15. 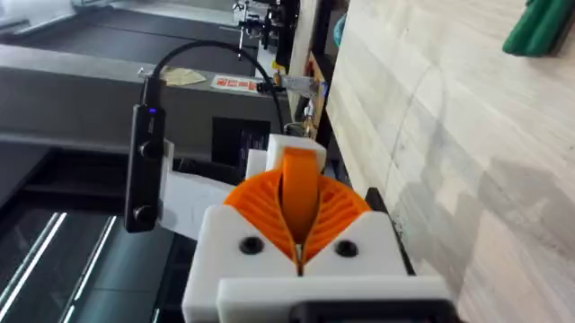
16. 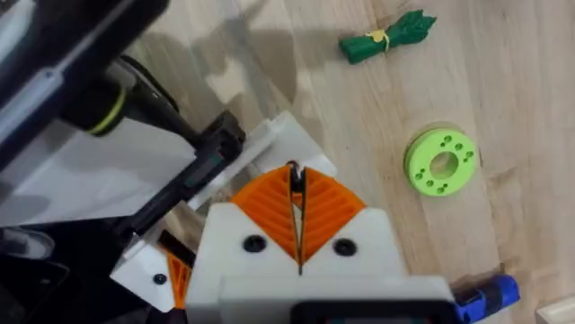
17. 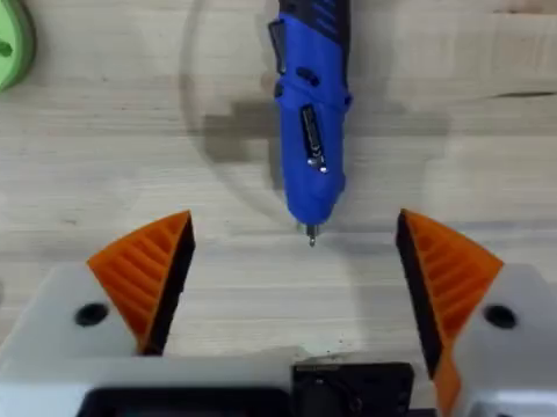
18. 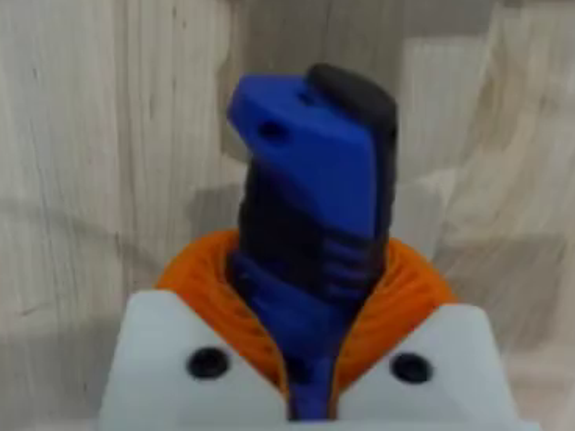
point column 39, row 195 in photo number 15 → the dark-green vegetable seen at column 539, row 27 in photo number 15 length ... 12 ft
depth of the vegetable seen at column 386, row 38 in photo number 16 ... 1 ft
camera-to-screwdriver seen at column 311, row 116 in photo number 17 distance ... 1 ft
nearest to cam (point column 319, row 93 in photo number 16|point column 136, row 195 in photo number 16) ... point column 136, row 195 in photo number 16
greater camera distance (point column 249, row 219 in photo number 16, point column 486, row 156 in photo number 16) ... point column 486, row 156 in photo number 16
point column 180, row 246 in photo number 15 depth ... 13 ft
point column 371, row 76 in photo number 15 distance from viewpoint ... 2 ft
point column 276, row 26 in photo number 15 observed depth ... 11 ft
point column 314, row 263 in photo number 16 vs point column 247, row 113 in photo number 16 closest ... point column 314, row 263 in photo number 16
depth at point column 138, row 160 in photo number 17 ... 1 ft
